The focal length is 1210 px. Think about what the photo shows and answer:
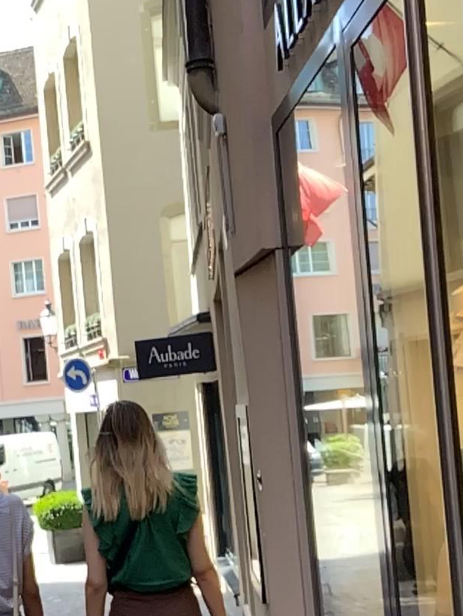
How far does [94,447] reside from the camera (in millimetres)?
4106

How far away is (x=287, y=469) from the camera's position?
4605 mm

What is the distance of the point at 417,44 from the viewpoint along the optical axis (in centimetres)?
245

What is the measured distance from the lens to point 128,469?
4018 mm

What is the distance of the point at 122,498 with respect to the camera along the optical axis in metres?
4.01

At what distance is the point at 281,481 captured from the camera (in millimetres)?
4623
